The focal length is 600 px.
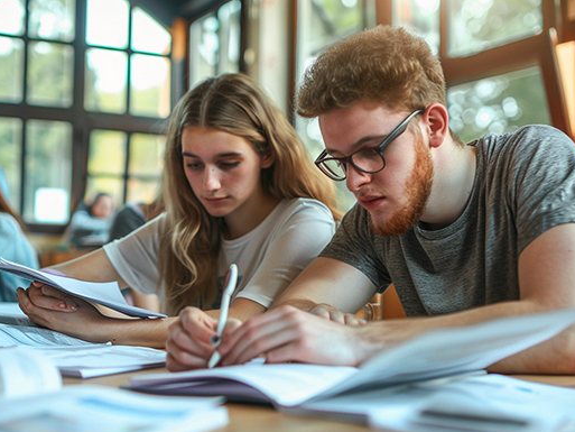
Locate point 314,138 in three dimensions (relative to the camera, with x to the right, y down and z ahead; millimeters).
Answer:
(214, -615, 4726)

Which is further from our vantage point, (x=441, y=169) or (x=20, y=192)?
(x=20, y=192)

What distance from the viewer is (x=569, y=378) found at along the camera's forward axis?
2.63ft

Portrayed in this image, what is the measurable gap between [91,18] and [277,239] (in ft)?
19.6

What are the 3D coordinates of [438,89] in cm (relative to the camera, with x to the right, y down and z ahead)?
(31, -26, 120)

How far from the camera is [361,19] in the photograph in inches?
171

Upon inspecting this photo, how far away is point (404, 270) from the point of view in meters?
1.30

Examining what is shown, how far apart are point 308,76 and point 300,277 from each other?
0.42m

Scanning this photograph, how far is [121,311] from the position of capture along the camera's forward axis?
3.74ft

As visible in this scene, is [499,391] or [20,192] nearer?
[499,391]

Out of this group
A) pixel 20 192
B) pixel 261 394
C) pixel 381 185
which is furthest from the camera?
pixel 20 192

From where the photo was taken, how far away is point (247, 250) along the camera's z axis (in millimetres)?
1675

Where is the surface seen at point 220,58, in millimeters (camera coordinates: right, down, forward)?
(-708, -1654, 6267)

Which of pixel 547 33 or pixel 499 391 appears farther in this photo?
pixel 547 33

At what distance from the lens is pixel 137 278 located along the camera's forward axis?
5.93 ft

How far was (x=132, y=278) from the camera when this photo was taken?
1.79 metres

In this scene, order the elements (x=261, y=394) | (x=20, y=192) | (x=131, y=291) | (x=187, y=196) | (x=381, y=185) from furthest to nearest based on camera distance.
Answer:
1. (x=20, y=192)
2. (x=131, y=291)
3. (x=187, y=196)
4. (x=381, y=185)
5. (x=261, y=394)

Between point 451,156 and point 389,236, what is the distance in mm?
213

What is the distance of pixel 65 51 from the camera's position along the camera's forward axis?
6.52m

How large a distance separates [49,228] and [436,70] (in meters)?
5.91

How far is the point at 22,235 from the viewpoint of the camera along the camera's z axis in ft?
8.95

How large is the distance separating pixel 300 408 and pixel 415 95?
75cm

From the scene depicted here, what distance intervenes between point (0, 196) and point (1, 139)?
392cm
